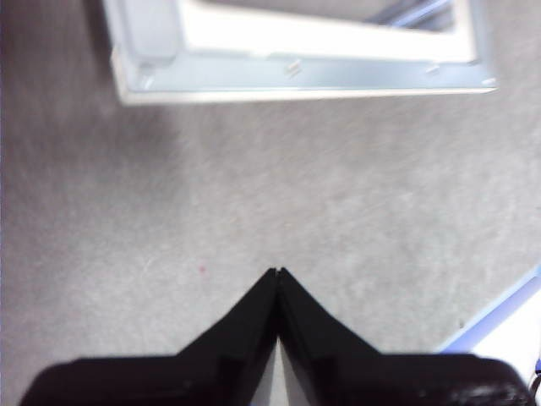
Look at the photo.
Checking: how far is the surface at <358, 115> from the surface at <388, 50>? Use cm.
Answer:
Straight line: 5.6 centimetres.
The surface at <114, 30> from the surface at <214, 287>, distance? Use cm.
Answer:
It comes to 14.1 centimetres.
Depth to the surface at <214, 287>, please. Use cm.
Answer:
Approximately 22.6 centimetres.
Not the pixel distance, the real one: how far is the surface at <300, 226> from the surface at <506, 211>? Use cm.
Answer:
It comes to 29.0 centimetres.
